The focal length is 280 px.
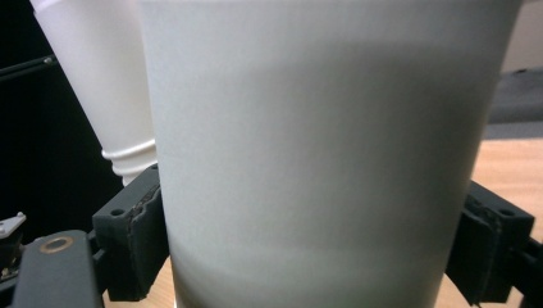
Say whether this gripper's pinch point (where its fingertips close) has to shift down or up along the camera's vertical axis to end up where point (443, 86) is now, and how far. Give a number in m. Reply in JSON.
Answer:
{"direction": "up", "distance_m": 0.018}

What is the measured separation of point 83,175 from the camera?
123.9 centimetres

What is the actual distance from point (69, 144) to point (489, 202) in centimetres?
145.6

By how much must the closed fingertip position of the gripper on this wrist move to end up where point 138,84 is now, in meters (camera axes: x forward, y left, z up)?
(0.079, 0.100, 0.055)

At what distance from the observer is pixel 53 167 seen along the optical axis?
1160 mm

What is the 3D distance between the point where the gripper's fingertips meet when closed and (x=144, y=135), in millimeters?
130

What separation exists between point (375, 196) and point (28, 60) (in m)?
1.454

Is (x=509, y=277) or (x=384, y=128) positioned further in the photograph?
(x=509, y=277)

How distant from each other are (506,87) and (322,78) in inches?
85.24

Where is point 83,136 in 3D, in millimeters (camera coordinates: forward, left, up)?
(1227, 830, 75)

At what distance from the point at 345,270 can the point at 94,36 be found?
0.202 metres

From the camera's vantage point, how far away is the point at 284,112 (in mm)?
46

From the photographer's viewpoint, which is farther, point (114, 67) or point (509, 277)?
point (114, 67)

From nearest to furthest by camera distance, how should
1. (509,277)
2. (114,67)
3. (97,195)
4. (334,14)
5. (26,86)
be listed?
1. (334,14)
2. (509,277)
3. (114,67)
4. (26,86)
5. (97,195)

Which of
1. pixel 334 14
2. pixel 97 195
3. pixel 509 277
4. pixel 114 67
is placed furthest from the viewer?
pixel 97 195

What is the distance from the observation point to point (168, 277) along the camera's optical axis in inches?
16.35

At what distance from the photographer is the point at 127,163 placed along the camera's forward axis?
0.656 feet

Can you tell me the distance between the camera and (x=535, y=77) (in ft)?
5.356

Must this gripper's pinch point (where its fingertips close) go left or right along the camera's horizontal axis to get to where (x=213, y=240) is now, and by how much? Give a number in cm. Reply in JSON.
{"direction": "left", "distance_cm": 2.1}

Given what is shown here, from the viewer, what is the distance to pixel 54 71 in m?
1.132

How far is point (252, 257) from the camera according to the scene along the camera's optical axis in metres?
0.057

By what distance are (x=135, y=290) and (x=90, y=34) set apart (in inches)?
6.89

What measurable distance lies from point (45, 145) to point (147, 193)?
139.2 centimetres

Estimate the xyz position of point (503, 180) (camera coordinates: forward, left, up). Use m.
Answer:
(0.350, -0.295, -0.034)

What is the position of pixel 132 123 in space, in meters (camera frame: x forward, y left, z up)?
(0.192, 0.096, 0.021)

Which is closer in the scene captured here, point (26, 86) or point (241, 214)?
point (241, 214)

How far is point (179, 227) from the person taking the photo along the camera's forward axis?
0.209ft
